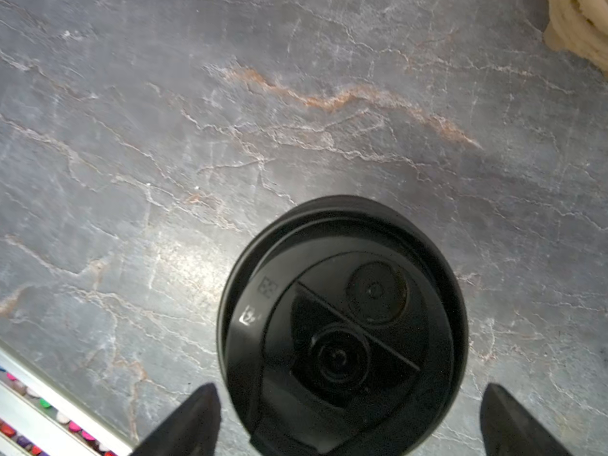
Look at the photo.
Between the takeout coffee located at (342, 341) and the surface at (241, 412), how far is it? Give it in centimeters. -> 3.7 cm.
closer to camera: the surface at (390, 7) or the takeout coffee located at (342, 341)? -> The takeout coffee located at (342, 341).
For the log: distance between the surface at (370, 155) and the surface at (390, 7)? Give it in centimeters. -> 9.3 cm.
Camera distance of the surface at (579, 400)? Give it in centimeters. -> 20.1 cm.
